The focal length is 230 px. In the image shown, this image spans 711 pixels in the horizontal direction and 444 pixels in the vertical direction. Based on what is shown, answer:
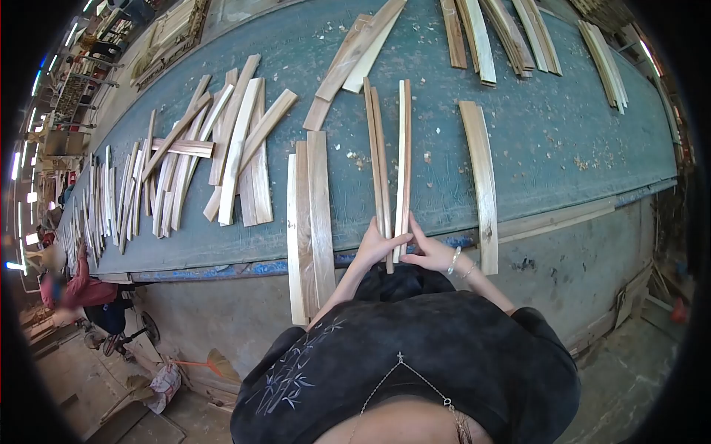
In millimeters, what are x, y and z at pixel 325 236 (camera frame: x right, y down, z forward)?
(-67, 27, 500)

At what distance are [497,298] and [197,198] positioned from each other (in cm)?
81.8

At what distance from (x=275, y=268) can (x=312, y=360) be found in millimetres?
440

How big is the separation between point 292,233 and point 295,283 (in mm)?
116

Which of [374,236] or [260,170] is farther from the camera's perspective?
[260,170]

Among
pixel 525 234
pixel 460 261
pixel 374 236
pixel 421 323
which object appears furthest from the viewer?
pixel 525 234

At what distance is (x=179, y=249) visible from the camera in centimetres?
60.0

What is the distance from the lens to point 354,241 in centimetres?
51.1

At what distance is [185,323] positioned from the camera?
1628 millimetres

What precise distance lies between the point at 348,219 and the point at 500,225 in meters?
0.381

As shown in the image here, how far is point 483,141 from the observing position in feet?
1.476

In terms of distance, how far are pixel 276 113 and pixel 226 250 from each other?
15.55 inches

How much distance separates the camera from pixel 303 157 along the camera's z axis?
51.3 centimetres

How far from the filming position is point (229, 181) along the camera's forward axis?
523mm

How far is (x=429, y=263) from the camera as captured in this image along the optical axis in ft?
1.274

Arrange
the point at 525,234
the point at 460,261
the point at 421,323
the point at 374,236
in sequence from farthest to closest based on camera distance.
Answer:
the point at 525,234, the point at 374,236, the point at 460,261, the point at 421,323

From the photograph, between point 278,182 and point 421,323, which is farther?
point 278,182

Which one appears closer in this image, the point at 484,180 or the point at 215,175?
the point at 484,180

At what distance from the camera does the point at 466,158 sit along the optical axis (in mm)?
498

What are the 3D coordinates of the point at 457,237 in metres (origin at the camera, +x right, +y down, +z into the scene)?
(0.259, 0.034, 0.535)

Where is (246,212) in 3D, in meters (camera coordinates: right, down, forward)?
(-0.290, -0.031, 0.555)

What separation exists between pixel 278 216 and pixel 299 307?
234mm

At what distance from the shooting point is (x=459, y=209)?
49.1 centimetres
